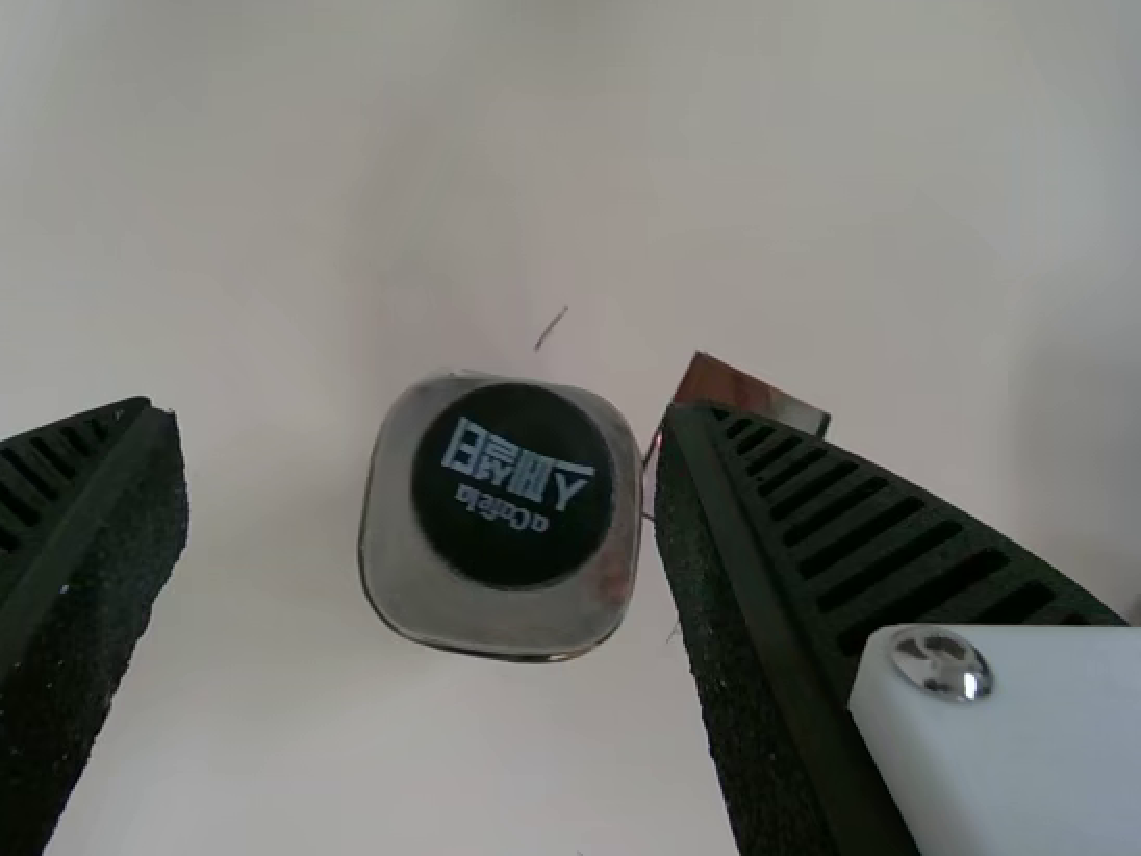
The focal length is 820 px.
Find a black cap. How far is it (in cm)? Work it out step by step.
Position in the image: (513, 469)
Opposite edges: (513, 384), (513, 586)
Size in pixels = 586 - 384 = 202 px
Actual size ≈ 3.5 cm
Distance from the camera = focal length * actual size / size in pixels = 820 * 3.5 / 202 = 14.2 cm
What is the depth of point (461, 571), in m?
0.141
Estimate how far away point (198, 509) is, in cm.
30.3
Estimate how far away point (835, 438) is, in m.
0.316
